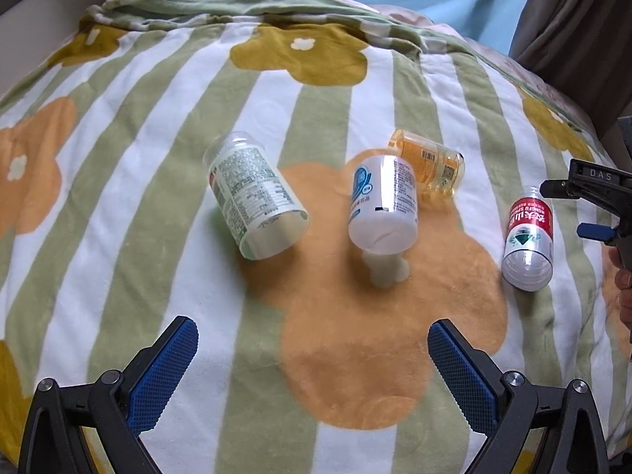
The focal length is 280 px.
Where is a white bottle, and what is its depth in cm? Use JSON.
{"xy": [384, 199], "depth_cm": 21.2}
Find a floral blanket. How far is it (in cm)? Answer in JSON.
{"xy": [312, 424], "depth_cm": 18.0}
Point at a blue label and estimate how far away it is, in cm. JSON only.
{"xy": [362, 179], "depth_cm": 23.7}
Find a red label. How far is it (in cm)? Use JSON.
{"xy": [527, 211], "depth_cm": 23.8}
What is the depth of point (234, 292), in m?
0.22
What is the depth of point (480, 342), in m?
0.21
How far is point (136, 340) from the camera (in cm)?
18.9
